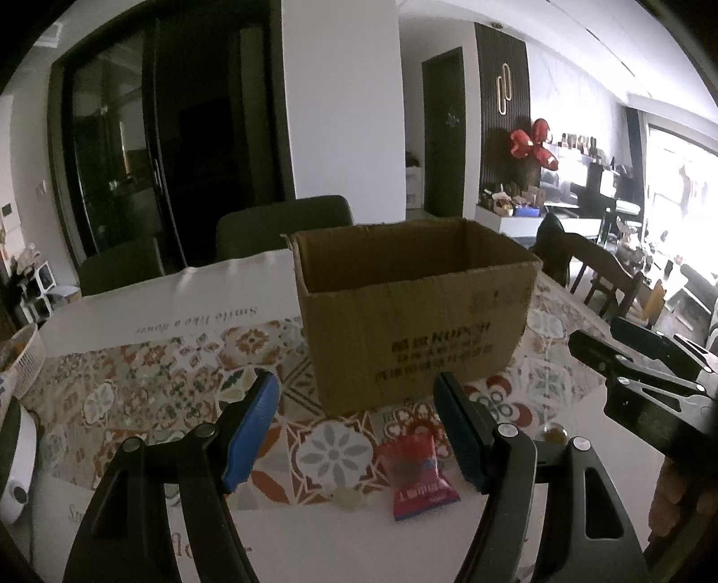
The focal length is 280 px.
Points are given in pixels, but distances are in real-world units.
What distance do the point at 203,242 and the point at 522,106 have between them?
3.028 metres

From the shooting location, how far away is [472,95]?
73.65 inches

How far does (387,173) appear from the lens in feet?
4.427

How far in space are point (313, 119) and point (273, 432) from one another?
4.394 ft

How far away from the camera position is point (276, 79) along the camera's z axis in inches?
36.99

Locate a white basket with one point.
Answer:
[23, 354]

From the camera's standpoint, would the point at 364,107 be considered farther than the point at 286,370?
Yes

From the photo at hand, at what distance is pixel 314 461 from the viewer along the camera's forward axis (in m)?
0.234

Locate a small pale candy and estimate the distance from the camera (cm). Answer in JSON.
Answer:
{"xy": [348, 498], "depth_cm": 19.9}

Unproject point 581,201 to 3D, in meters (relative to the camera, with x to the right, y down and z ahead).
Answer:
(2.876, -1.324, 2.451)

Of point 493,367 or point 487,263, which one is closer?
point 493,367

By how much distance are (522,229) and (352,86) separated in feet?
6.356

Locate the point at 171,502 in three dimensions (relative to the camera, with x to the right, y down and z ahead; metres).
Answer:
(-0.186, 0.199, 0.176)

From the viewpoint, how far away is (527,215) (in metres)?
2.087

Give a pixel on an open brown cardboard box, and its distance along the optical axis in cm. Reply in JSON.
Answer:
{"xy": [418, 314], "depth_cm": 21.7}

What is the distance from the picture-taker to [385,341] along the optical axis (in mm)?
225

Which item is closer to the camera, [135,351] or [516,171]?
[135,351]

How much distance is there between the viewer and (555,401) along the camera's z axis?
256mm

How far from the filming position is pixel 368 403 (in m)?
0.270

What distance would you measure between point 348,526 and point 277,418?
142 millimetres
